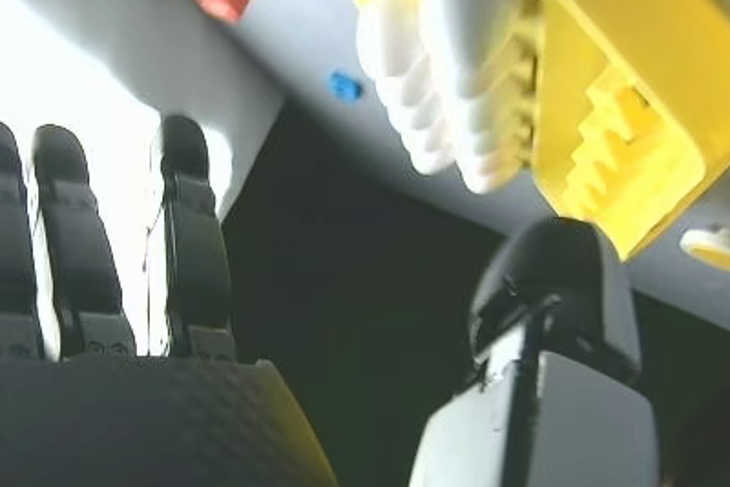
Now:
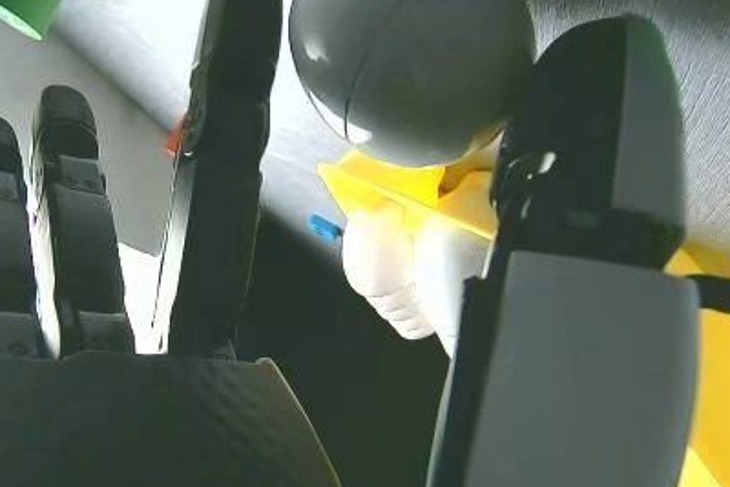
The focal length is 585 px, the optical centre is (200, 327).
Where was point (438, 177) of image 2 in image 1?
out of view
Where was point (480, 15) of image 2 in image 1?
out of view
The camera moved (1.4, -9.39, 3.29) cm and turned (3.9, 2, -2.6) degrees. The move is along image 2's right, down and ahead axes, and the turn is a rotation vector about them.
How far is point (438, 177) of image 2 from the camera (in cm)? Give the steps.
Same point in image 1: out of view, so can't triangulate
Depth ≈ 21.9 cm
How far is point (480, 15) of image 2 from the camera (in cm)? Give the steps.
Same point in image 1: out of view, so can't triangulate
Depth ≈ 10.3 cm
